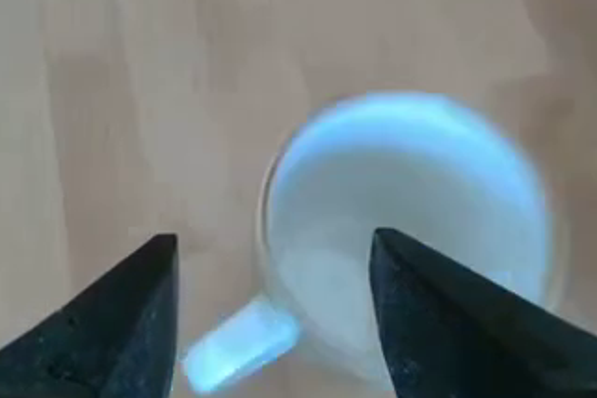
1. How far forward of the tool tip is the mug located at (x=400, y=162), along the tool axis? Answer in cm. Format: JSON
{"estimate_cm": 9.1}
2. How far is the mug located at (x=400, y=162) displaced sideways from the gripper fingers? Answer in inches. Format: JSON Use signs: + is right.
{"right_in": 2.0}
